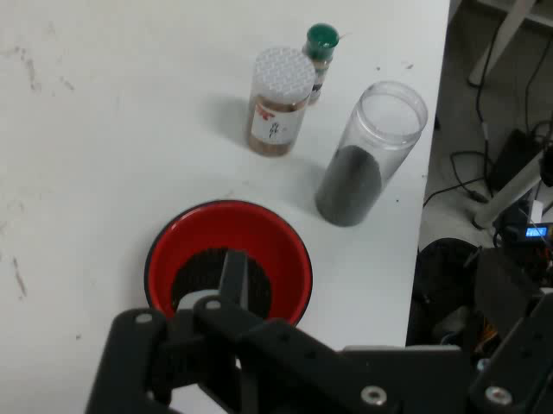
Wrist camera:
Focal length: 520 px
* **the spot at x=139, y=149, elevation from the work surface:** 0.0 cm
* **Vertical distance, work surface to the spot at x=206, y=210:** 5.7 cm
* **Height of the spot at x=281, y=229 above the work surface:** 5.6 cm
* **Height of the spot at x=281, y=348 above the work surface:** 40.9 cm
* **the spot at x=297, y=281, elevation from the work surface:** 4.4 cm
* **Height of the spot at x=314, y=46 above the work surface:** 9.6 cm
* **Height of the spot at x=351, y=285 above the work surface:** 0.0 cm
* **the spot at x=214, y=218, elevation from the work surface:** 4.5 cm
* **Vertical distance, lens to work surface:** 51.9 cm
